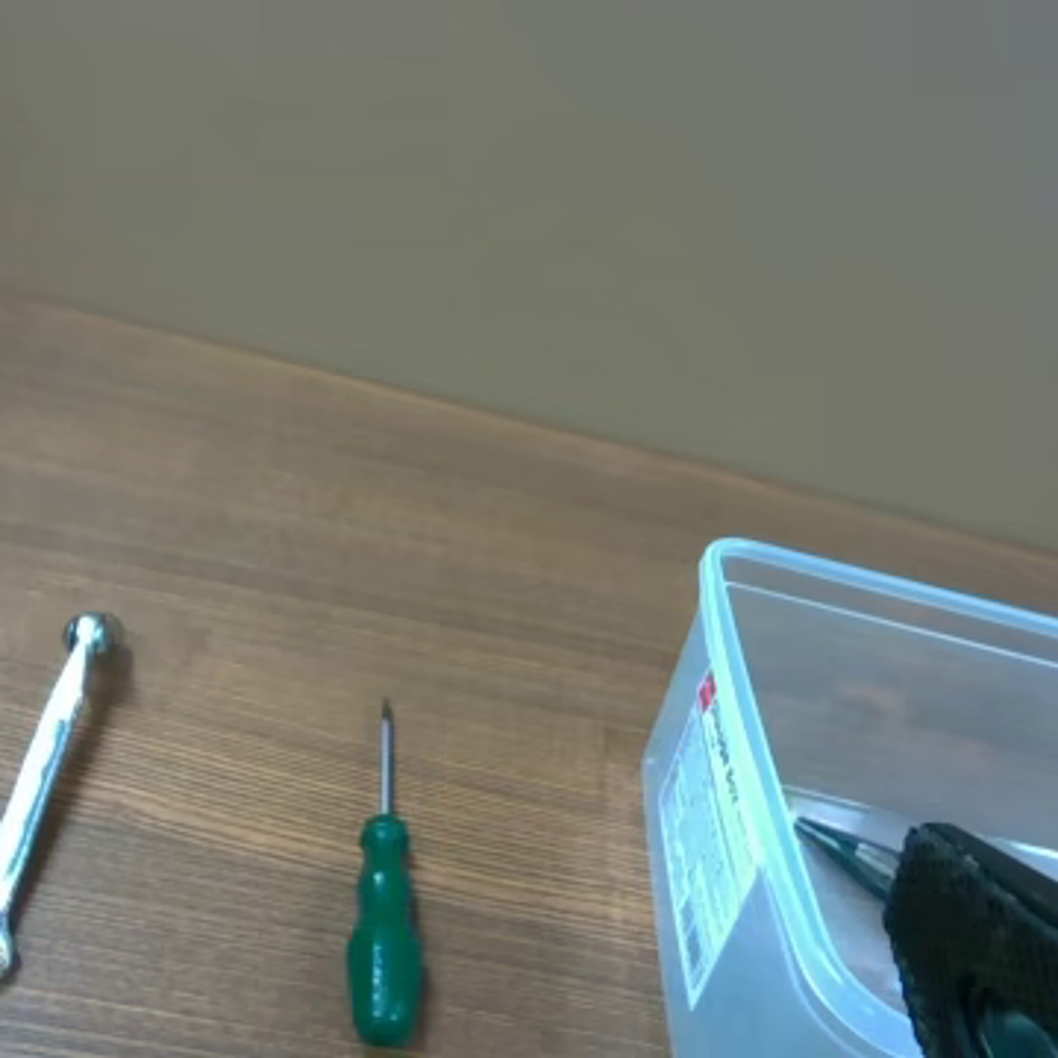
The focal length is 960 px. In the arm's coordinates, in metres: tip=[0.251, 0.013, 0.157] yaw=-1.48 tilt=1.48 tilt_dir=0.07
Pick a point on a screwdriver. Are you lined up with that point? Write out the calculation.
Screwdriver: pixel (383, 941)
Where the gripper would land if it went straight down: below the picture
Error right in the picture ≈ 0.018 m
Error up in the picture ≈ 0.101 m
Picture right, in the arm's axes = (cos(yaw), sin(yaw)) = (cos(-1.48), sin(-1.48)) = (0.091, -0.996)
Picture up, in the arm's axes = (-sin(yaw), cos(yaw)) = (0.996, 0.091)
Move = error right * picture right + error up * picture up = 0.018 * (0.091, -0.996) + 0.101 * (0.996, 0.091) = (0.102, -0.009) m
Target = tip + move = (0.251, 0.013) + (0.102, -0.009) = (0.353, 0.004) m
Length of the move = sqrt(0.102^2 + (-0.009)^2) = 0.102 m
Lined up (within 0.02 m)? 0.102 >= 0.02, so no
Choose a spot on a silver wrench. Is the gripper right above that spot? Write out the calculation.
Silver wrench: pixel (98, 633)
Where the gripper would land if it went straight down: below the picture
Error right in the picture ≈ -0.091 m
Error up in the picture ≈ 0.205 m
Picture right, in the arm's axes = (cos(yaw), sin(yaw)) = (cos(-1.48), sin(-1.48)) = (0.091, -0.996)
Picture up, in the arm's axes = (-sin(yaw), cos(yaw)) = (0.996, 0.091)
Move = error right * picture right + error up * picture up = -0.091 * (0.091, -0.996) + 0.205 * (0.996, 0.091) = (0.196, 0.109) m
Target = tip + move = (0.251, 0.013) + (0.196, 0.109) = (0.447, 0.122) m
Length of the move = sqrt(0.196^2 + 0.109^2) = 0.224 m
Lined up (within 0.02 m)? 0.224 >= 0.02, so no
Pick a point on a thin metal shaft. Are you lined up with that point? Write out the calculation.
Thin metal shaft: pixel (383, 700)
Where the gripper would land if it went straight down: below the picture
Error right in the picture ≈ 0.015 m
Error up in the picture ≈ 0.215 m
Picture right, in the arm's axes = (cos(yaw), sin(yaw)) = (cos(-1.48), sin(-1.48)) = (0.091, -0.996)
Picture up, in the arm's axes = (-sin(yaw), cos(yaw)) = (0.996, 0.091)
Move = error right * picture right + error up * picture up = 0.015 * (0.091, -0.996) + 0.215 * (0.996, 0.091) = (0.216, 0.005) m
Target = tip + move = (0.251, 0.013) + (0.216, 0.005) = (0.467, 0.018) m
Length of the move = sqrt(0.216^2 + 0.005^2) = 0.216 m
Lined up (within 0.02 m)? 0.216 >= 0.02, so no
